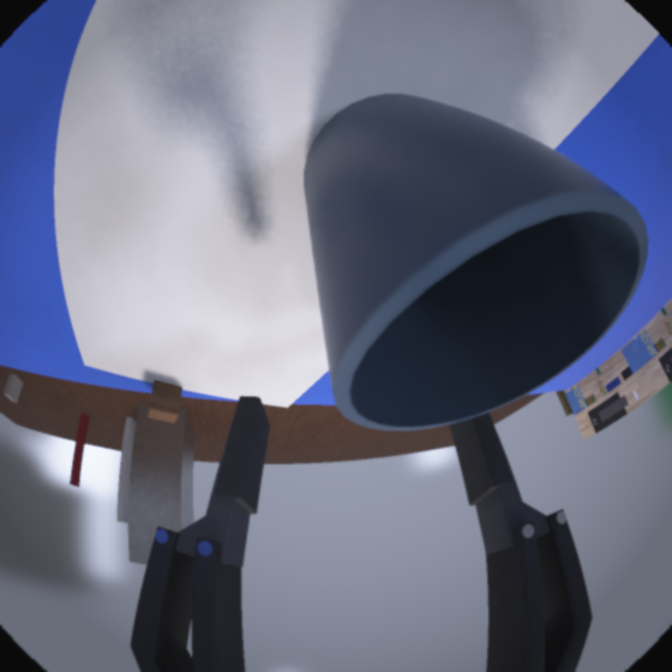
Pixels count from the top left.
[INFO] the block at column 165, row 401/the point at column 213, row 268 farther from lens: the block at column 165, row 401
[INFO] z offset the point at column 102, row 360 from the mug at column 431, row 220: 13.8 cm
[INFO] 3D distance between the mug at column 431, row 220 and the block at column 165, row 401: 23.4 cm
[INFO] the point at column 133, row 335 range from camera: 15.1 cm
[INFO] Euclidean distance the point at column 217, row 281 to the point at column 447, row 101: 13.5 cm
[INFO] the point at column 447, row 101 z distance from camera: 7.3 cm
